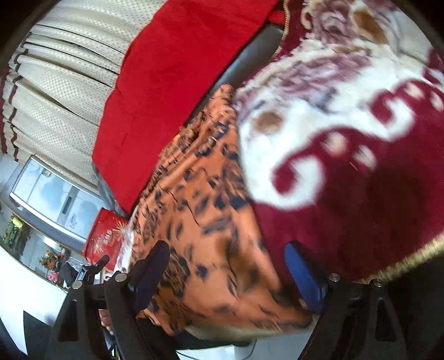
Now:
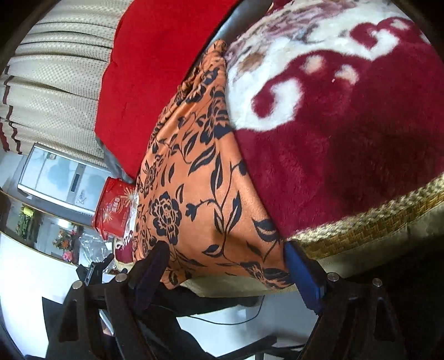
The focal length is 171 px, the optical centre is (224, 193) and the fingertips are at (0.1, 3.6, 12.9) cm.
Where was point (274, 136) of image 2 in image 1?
[295, 217]
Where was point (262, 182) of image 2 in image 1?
[281, 259]
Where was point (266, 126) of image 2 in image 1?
[286, 205]
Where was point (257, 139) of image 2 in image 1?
[277, 218]
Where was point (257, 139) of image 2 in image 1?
[278, 218]
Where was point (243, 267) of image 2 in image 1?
[252, 323]
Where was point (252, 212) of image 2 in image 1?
[268, 284]
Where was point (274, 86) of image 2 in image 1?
[295, 162]
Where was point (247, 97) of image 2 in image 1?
[264, 165]
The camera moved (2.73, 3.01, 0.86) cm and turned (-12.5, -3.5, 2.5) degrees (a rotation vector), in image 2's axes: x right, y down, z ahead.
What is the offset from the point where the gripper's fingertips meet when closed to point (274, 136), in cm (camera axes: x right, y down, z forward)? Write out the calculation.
Match in image 1: (295, 217)
Lens distortion: too large to triangulate
Depth by eye ≈ 11.8 cm
Right of the camera ≈ 3.7 cm
Down from the camera ≈ -4.2 cm
From the fingertips = (right, down, depth) - fingertips = (3.7, -4.2, 11.8) - (0.1, 3.6, 12.9) = (3.6, -7.8, -1.1) cm
If I closed now, would that point be between the fingertips? no
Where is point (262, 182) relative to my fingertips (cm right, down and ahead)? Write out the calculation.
Match in image 1: (281, 259)
Lens distortion: too large to triangulate
Depth by eye ≈ 12.4 cm
Right of the camera = (x - centre x) × depth / focal length = (262 - 224) × 12.4 / 171 = 2.8 cm
Down from the camera = (y - centre y) × depth / focal length = (182 - 193) × 12.4 / 171 = -0.8 cm
From the fingertips = (right, down, depth) - fingertips = (2.8, -0.8, 12.4) - (0.1, 3.6, 12.9) = (2.7, -4.4, -0.5) cm
If I closed now, would that point be between the fingertips? no
